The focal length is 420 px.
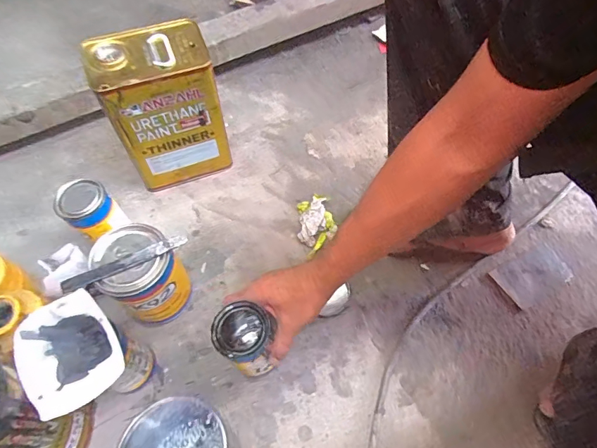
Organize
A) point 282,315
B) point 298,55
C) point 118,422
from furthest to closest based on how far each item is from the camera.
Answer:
point 298,55, point 118,422, point 282,315

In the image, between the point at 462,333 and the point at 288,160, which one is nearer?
the point at 462,333

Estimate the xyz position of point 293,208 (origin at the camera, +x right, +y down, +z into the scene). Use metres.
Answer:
(-0.009, -0.027, 0.764)

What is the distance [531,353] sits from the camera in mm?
617

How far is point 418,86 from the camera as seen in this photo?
0.48 metres

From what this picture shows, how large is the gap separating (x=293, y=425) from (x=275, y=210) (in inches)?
13.83

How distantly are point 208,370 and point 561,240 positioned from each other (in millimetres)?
618

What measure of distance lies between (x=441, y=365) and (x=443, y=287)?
12.1 cm

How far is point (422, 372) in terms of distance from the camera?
2.033 feet

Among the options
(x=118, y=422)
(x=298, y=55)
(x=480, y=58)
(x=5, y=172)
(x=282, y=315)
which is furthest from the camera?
(x=298, y=55)

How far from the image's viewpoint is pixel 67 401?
18.43 inches

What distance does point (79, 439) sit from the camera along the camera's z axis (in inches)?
22.15

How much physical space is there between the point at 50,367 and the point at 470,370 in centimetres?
55.5

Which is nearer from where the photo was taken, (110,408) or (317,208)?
(110,408)

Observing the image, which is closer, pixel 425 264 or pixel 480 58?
pixel 480 58

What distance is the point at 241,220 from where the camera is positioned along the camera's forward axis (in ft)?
2.47

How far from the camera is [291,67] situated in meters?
0.95

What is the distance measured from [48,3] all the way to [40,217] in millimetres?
695

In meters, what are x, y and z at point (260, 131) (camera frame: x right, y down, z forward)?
(-0.076, -0.189, 0.867)

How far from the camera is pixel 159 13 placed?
3.399ft

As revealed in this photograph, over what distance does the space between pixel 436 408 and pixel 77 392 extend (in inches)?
18.22

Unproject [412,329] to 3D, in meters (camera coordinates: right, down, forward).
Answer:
(0.176, 0.161, 0.642)

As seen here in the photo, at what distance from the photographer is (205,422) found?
37.4 centimetres
